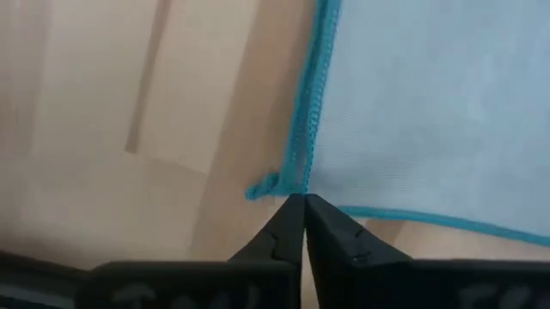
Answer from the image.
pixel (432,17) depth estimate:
133 mm.
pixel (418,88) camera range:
139 mm.
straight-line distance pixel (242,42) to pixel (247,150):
52 mm.
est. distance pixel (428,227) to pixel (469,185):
32 mm.
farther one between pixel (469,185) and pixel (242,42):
Pixel (469,185).
